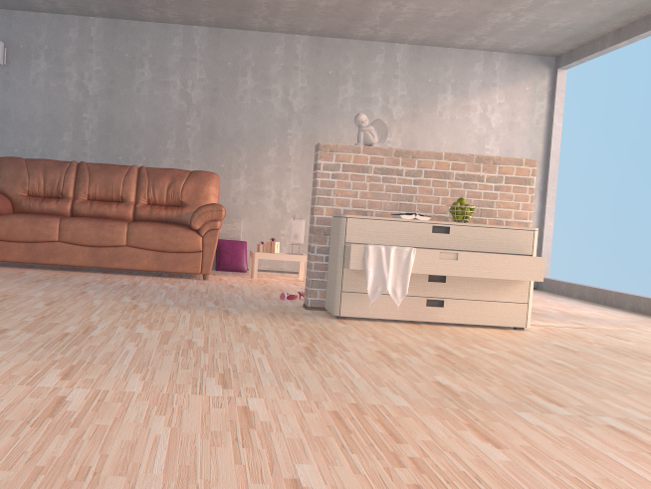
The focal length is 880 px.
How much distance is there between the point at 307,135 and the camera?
30.2 feet

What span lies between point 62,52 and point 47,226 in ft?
8.12

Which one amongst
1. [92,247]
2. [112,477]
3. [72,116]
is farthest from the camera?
[72,116]

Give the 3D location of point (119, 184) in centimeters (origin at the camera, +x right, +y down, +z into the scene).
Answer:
(-187, -55, 797)

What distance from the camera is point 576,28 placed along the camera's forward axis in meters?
8.20

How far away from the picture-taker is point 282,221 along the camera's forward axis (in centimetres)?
922

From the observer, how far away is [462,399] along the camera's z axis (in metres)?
2.97

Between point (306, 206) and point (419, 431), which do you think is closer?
point (419, 431)

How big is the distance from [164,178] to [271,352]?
466 cm

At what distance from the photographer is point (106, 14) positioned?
344 inches

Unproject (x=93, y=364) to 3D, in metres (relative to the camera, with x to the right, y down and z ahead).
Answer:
(-0.83, 0.42, 3.09)

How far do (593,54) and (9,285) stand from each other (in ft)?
19.2

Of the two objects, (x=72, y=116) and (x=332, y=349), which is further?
(x=72, y=116)

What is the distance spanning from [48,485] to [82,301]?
3.48m

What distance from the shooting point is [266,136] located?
9.16 m

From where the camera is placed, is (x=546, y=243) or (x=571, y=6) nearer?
(x=571, y=6)

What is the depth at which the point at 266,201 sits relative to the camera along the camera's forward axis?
919 centimetres

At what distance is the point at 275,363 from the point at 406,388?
0.58 meters

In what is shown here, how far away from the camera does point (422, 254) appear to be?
4997mm

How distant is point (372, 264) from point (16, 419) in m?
2.96

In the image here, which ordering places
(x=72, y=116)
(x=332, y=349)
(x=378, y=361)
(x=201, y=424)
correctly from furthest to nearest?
1. (x=72, y=116)
2. (x=332, y=349)
3. (x=378, y=361)
4. (x=201, y=424)

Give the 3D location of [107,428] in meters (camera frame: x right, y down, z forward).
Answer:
(-0.55, 0.47, 2.20)

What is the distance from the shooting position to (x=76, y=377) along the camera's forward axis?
111 inches
